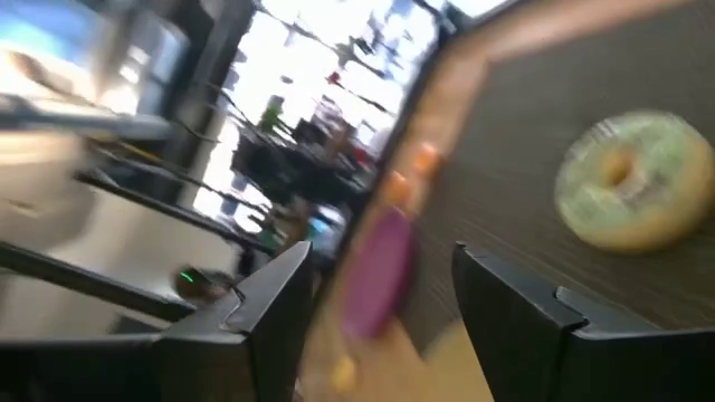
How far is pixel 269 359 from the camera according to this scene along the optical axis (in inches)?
2.55

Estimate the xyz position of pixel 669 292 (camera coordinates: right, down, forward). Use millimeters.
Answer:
(159, 46, 183)

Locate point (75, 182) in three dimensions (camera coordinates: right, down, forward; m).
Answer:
(-2.031, -0.135, 2.605)

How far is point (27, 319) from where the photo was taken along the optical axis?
2.50 meters

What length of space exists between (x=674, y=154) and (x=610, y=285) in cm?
8.1

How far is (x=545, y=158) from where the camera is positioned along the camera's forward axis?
0.30 m

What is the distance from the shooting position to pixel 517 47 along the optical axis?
413 millimetres

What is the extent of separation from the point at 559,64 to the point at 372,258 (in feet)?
1.14

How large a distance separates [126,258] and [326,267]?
269.4cm

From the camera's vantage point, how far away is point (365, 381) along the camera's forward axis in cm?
42.2

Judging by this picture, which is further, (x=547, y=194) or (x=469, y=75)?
(x=469, y=75)

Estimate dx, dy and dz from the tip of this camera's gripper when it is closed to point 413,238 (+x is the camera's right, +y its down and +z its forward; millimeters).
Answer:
(62, 28, 350)

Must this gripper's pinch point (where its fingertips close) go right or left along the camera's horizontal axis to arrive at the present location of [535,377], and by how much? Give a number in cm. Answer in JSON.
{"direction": "right", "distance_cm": 2.4}

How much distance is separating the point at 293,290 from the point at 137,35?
3539 millimetres

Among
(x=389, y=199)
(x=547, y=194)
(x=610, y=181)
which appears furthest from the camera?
(x=389, y=199)

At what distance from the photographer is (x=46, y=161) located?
250.0 centimetres

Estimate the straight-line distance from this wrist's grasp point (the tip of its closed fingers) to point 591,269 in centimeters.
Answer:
18.1

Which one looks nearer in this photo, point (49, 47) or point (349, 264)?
point (349, 264)

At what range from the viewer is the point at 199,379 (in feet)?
0.13

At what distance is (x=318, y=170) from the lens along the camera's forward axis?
2.477ft

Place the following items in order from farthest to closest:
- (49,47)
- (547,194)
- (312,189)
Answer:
(49,47), (312,189), (547,194)

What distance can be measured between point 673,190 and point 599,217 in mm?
41

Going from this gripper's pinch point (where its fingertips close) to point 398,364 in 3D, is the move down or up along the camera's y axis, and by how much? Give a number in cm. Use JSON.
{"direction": "down", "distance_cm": 15.0}

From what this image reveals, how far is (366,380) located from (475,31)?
19.96 inches

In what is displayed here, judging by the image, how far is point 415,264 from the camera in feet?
1.41

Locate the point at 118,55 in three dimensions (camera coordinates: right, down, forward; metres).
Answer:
(-1.870, -1.152, 2.840)

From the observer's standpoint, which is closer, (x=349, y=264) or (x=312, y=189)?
(x=349, y=264)
